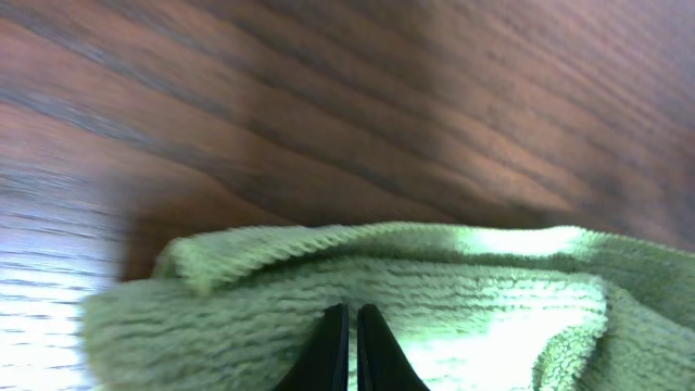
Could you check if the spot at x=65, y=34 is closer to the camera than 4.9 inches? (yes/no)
Yes.
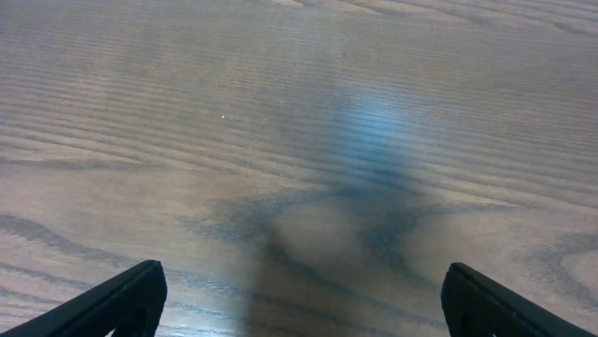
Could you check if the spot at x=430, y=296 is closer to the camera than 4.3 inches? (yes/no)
No.
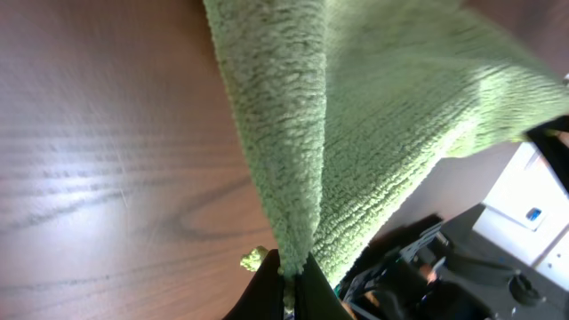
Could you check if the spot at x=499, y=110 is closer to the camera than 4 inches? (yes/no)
No.
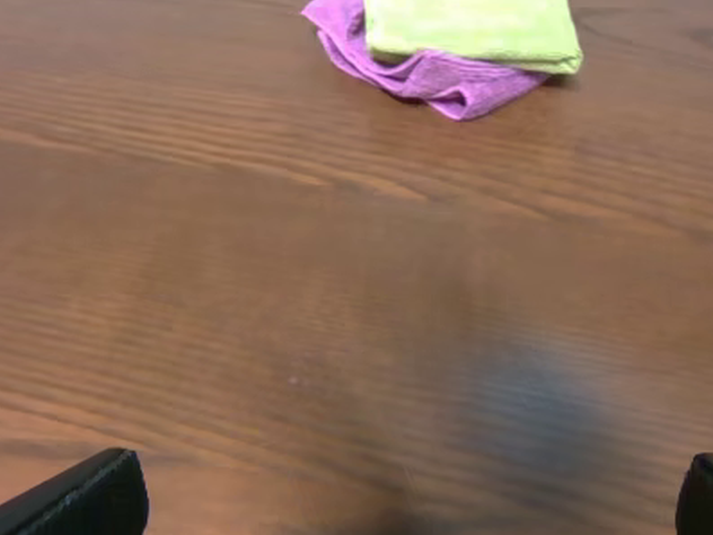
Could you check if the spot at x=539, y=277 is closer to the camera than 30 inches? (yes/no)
Yes.
